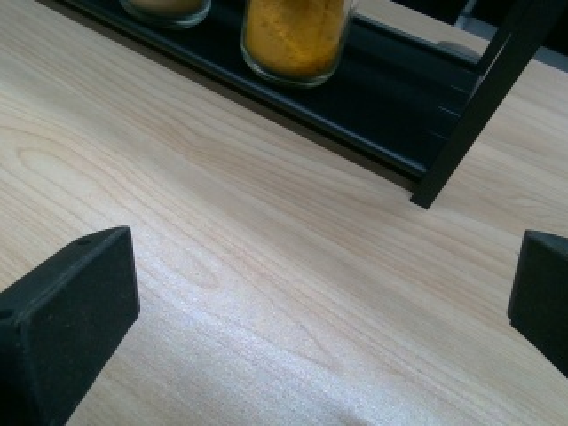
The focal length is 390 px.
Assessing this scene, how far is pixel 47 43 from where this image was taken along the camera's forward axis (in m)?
0.192

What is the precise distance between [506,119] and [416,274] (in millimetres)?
170

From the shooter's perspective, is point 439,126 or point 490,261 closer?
point 490,261

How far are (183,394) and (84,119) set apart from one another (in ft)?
0.386

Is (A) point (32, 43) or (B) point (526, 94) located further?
(B) point (526, 94)

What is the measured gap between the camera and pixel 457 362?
111 mm

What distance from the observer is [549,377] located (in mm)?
113

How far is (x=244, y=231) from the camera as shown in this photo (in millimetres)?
130

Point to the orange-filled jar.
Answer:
[295,36]

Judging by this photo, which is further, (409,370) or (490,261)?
(490,261)

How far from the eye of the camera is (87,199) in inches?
4.99

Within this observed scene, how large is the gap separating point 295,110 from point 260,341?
0.357ft

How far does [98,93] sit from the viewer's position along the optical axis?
171mm

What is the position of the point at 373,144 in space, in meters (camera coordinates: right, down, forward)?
(0.038, -0.029, 0.163)

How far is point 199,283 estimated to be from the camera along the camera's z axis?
0.369 ft

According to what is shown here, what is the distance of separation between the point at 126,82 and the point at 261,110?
6.5 cm

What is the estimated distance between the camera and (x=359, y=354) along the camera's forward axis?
4.18 inches

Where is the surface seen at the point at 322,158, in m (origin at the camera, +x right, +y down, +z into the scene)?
(0.017, -0.024, 0.168)
